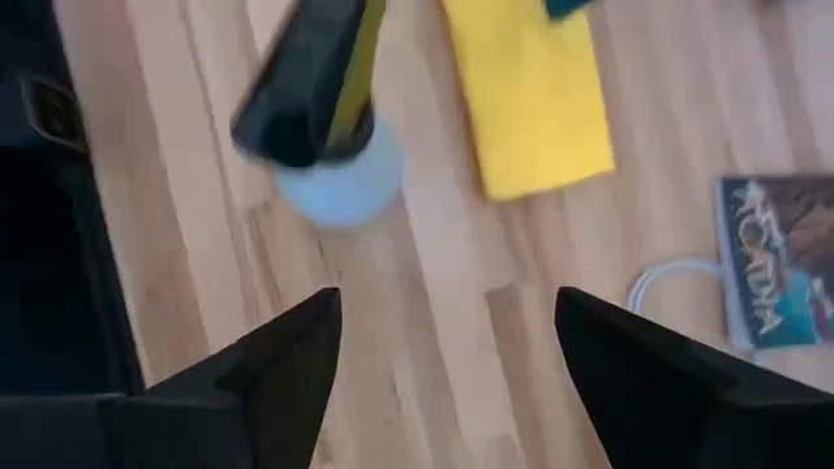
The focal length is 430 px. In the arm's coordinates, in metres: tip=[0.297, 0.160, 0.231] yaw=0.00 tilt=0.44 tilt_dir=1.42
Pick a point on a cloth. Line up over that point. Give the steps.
Cloth: at (529, 90)
Spot straight below the gripper: (408, 281)
Error right in the image ≈ 0.095 m
Error up in the image ≈ 0.154 m
Image right, in the arm's axes = (cos(yaw), sin(yaw)) = (cos(0.00), sin(0.00)) = (1.000, 0.000)
Image up, in the arm's axes = (-sin(yaw), cos(yaw)) = (0.000, 1.000)
Move = error right * image right + error up * image up = 0.095 * (1.000, 0.000) + 0.154 * (0.000, 1.000) = (0.095, 0.154) m
Goal = tip + move = (0.297, 0.160) + (0.095, 0.154) = (0.392, 0.314) m
Length of the move = sqrt(0.095^2 + 0.154^2) = 0.181 m
Lined up already (within 0.02 m)? 0.181 >= 0.02, so no
